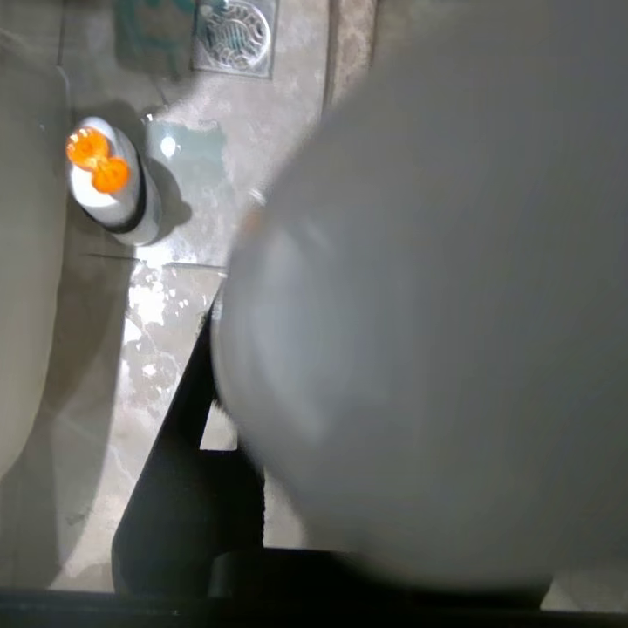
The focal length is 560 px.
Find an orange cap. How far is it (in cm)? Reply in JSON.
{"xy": [114, 183], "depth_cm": 41.8}
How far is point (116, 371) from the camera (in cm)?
69.6
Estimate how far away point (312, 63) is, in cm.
71.7
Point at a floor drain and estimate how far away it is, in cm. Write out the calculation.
Pixel: (234, 30)
Edge pixels: (196, 34), (272, 39)
Size in pixels = √((272 - 196)² + (39 - 34)²) = 76 px
True size ≈ 9.7 cm
Distance from the camera = focal length × true size / size in pixels = 560 × 9.7 / 76 = 71.5 cm
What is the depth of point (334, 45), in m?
0.683
